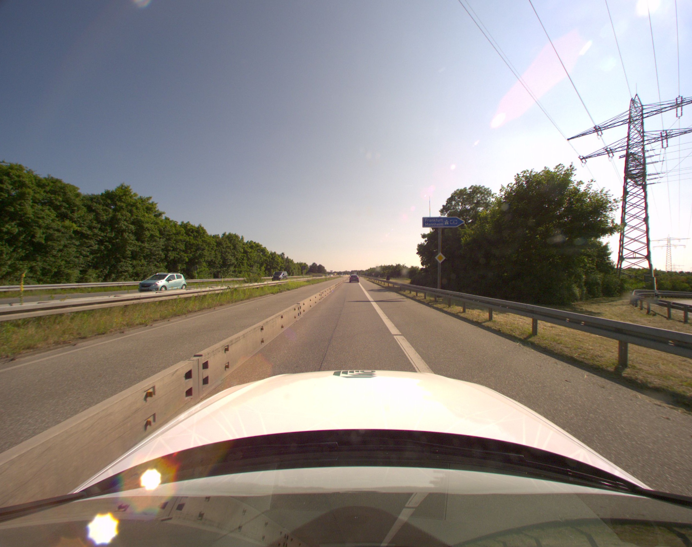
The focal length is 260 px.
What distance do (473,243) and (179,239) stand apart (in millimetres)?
36191

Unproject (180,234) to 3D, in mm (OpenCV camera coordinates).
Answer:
(-22830, -5026, 34784)

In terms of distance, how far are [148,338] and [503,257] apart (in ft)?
81.7

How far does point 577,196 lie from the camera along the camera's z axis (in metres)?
18.8

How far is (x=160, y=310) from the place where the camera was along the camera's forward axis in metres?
9.38

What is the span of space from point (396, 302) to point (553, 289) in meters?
12.2

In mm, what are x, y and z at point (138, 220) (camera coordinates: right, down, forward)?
(-23162, -5573, 28230)

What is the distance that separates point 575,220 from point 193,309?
23979mm

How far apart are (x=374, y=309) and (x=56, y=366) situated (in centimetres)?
934

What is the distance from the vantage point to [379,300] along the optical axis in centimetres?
1532

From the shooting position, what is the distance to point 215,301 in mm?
13430

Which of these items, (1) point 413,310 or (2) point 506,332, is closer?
(2) point 506,332

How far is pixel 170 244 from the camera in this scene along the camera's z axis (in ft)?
109

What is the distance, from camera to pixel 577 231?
17195 mm

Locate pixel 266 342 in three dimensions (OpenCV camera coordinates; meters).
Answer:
(-1.79, 1.47, 5.52)

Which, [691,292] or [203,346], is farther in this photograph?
[691,292]

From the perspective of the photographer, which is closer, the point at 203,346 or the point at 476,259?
the point at 203,346

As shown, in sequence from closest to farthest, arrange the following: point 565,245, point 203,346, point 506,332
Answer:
point 203,346
point 506,332
point 565,245

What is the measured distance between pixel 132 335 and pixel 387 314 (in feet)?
26.3

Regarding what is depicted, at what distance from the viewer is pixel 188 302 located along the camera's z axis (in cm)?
1075

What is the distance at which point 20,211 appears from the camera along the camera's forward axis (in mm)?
19070

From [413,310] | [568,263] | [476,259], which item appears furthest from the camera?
[476,259]

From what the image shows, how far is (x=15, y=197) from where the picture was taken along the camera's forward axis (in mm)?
18877
